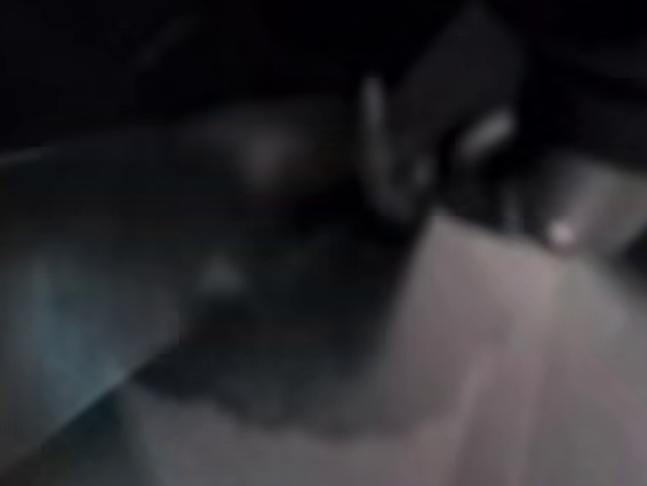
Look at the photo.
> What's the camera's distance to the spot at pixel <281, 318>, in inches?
3.3in
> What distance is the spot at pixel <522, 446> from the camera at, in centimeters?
10.2cm
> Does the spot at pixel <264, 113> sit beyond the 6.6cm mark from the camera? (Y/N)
Y
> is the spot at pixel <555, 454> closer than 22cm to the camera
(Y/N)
Y
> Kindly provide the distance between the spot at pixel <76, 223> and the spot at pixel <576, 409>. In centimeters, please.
8.7cm
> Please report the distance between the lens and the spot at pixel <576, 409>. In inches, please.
4.6in
